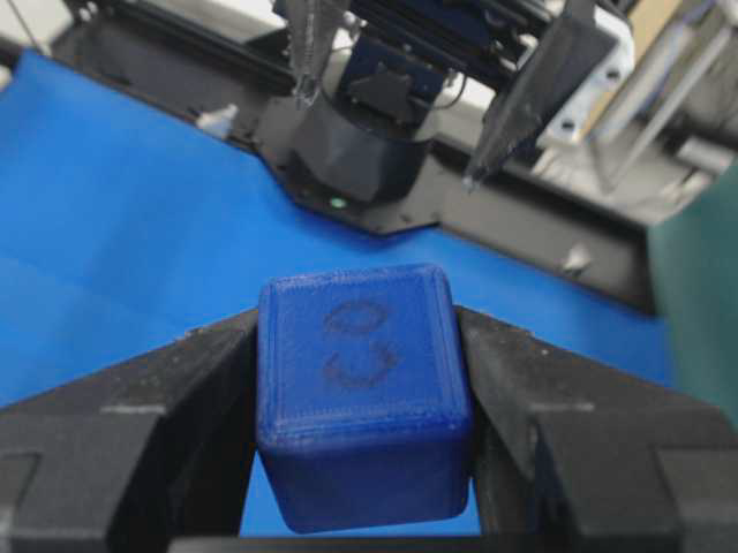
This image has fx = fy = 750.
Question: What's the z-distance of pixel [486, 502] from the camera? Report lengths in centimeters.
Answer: Pixel [486, 502] has a depth from the camera of 12.0 centimetres.

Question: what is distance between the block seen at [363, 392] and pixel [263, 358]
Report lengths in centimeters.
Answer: The block seen at [363, 392] and pixel [263, 358] are 1.8 centimetres apart.

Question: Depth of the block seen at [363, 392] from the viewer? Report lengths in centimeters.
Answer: In this image, the depth of the block seen at [363, 392] is roughly 12.0 centimetres.

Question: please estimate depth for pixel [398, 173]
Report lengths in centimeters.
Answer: The distance between the lens and pixel [398, 173] is 70.8 centimetres.

